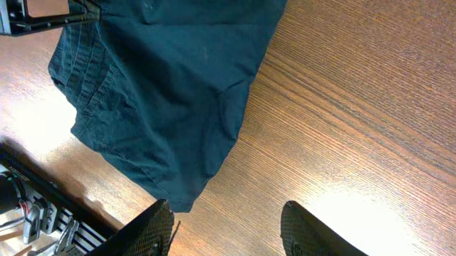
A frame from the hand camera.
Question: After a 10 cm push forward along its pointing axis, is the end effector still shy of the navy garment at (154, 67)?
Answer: yep

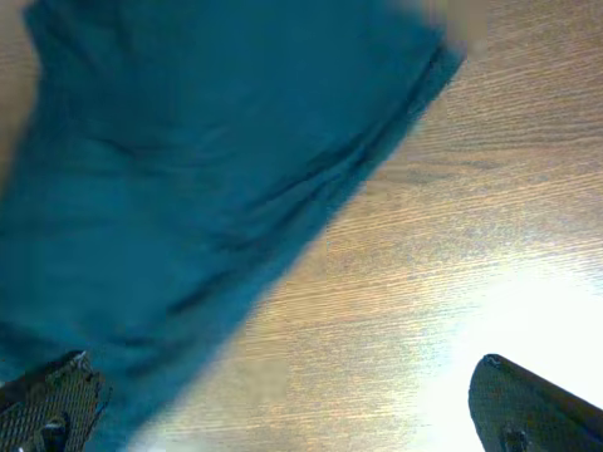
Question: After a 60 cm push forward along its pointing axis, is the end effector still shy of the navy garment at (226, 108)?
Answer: nope

